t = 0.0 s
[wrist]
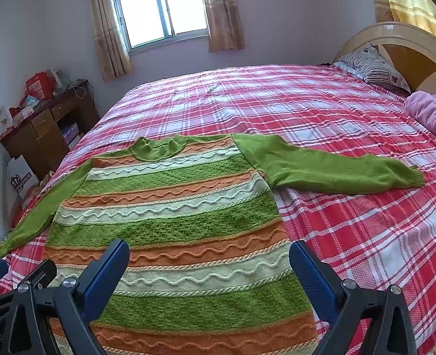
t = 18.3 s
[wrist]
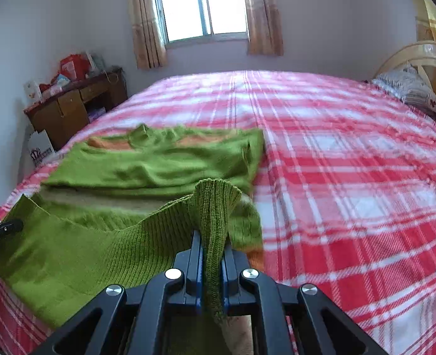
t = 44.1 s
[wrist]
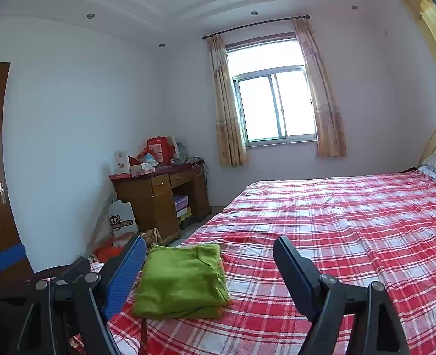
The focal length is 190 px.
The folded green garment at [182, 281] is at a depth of 37 cm.
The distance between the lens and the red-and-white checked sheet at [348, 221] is 61 cm.
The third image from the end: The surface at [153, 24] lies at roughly 158 cm from the camera.
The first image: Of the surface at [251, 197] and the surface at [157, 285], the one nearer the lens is the surface at [157, 285].
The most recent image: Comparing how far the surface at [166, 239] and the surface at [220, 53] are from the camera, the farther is the surface at [220, 53].
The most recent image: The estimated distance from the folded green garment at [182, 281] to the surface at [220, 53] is 274 cm.
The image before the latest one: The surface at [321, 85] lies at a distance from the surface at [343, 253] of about 92 cm.
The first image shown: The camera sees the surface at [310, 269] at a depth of 8 cm.
